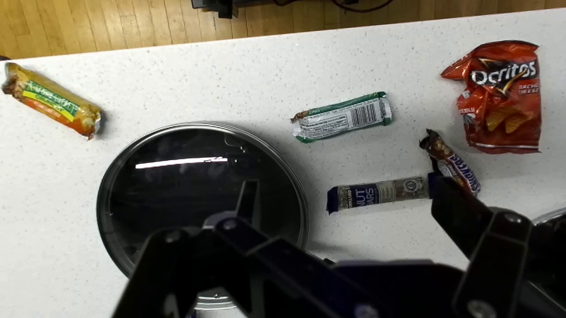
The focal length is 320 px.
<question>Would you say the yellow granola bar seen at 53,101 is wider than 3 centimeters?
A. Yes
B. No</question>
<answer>A</answer>
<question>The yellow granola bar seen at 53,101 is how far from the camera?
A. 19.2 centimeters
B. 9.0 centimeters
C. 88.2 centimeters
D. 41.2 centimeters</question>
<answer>D</answer>
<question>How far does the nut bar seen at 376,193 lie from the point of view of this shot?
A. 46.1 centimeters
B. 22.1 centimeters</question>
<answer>A</answer>
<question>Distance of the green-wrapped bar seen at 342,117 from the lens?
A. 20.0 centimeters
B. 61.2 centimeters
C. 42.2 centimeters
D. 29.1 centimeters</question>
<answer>C</answer>
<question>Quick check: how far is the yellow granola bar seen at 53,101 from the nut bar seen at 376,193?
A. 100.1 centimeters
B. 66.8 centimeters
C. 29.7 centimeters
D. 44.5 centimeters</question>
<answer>D</answer>
